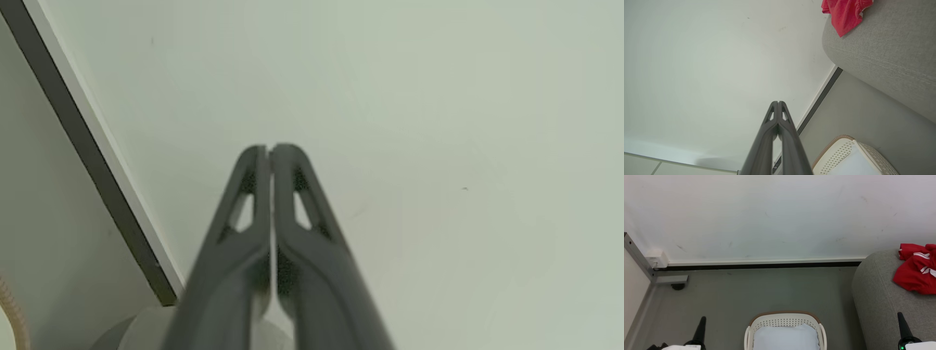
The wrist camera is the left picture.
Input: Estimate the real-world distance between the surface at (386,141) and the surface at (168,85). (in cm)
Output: Around 33.1 cm.
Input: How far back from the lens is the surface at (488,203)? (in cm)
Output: Around 85.9 cm.
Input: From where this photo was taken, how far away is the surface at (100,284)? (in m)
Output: Around 0.859 m.
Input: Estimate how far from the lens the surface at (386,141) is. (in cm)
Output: Around 79.6 cm.
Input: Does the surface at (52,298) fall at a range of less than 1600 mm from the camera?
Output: Yes.
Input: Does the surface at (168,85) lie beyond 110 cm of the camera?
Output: No.
